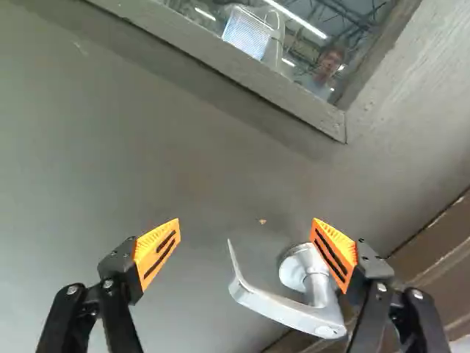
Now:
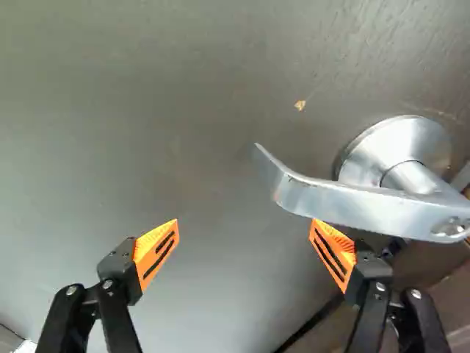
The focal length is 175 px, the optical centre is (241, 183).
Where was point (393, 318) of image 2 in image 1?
on the gripper
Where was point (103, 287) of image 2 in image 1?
on the gripper
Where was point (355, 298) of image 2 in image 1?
on the gripper
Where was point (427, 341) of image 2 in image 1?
on the gripper
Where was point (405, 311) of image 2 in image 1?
on the gripper
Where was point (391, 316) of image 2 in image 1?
on the gripper
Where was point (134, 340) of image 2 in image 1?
on the gripper
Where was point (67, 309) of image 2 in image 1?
on the gripper
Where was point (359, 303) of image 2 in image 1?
on the gripper
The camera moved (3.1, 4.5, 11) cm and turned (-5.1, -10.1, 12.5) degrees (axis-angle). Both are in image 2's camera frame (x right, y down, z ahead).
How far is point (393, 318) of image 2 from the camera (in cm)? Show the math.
Same point in image 1: it moves with the camera, so can't triangulate
Depth ≈ 10.5 cm
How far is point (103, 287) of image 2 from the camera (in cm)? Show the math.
Same point in image 1: it moves with the camera, so can't triangulate
Depth ≈ 9.8 cm
